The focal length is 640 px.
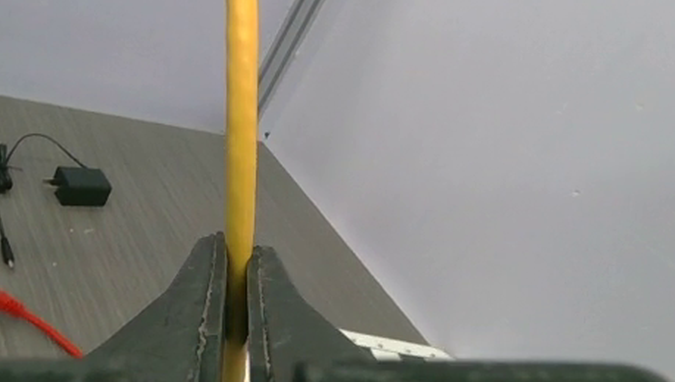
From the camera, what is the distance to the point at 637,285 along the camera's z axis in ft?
2.10

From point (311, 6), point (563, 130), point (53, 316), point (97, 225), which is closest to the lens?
point (53, 316)

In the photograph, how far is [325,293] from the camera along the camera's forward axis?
2.407 feet

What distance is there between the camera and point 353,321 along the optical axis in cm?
71.7

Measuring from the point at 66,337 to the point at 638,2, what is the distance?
615 millimetres

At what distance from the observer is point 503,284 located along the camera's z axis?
728 mm

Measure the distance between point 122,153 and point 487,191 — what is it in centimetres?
43.1

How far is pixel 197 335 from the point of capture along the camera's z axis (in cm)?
8.7

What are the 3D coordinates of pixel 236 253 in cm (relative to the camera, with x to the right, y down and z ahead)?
(-2.1, 1.3, 12.9)

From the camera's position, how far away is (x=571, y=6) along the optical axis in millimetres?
707

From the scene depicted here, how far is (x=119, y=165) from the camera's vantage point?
28.44 inches

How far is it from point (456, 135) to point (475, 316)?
0.696ft

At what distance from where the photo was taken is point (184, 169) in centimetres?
79.4

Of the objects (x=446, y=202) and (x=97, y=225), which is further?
(x=446, y=202)

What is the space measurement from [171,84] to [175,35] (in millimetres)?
78

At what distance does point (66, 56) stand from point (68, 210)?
0.30m

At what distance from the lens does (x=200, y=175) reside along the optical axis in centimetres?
80.2

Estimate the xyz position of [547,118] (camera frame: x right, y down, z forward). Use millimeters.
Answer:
(220, -78, 712)

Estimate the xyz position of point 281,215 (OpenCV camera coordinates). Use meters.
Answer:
(-0.076, 0.032, 0.837)

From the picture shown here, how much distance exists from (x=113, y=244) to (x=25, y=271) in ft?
0.34

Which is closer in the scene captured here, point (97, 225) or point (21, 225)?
point (21, 225)

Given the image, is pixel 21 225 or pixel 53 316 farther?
pixel 21 225

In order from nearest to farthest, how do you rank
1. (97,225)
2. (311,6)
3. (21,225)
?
(21,225)
(97,225)
(311,6)
